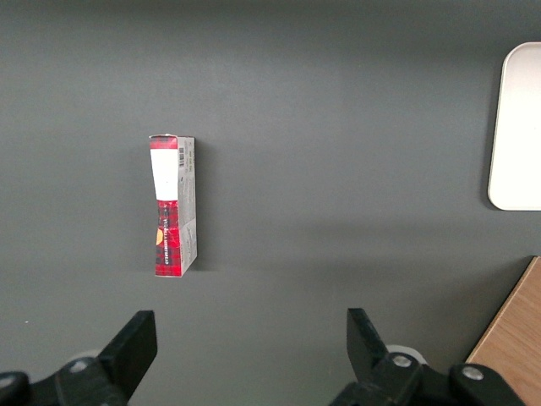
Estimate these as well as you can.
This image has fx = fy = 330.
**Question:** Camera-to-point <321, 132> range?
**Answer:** Somewhere near 53.3 centimetres.

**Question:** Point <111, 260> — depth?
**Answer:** It's about 57.0 centimetres away.

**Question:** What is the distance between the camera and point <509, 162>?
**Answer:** About 54.1 centimetres.

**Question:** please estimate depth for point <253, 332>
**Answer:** Roughly 59.7 centimetres from the viewpoint.

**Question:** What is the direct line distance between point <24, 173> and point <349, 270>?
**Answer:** Straight line: 57.4 centimetres.

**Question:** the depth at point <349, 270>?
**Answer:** 57.8 centimetres.

